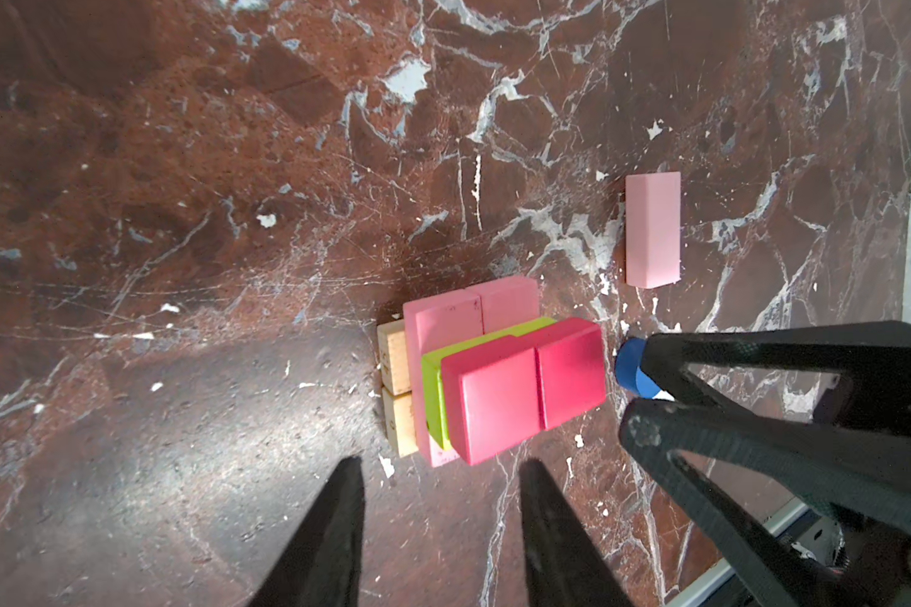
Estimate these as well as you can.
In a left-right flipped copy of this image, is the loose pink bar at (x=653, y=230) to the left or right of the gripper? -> left
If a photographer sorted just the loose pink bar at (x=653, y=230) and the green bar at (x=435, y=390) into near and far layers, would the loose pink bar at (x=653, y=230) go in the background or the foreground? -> the background
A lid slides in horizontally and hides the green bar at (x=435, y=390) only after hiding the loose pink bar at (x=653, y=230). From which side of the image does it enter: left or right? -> right
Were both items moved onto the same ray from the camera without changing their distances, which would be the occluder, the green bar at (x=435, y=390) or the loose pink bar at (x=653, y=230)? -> the green bar
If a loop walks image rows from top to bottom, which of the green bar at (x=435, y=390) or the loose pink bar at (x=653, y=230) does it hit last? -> the green bar
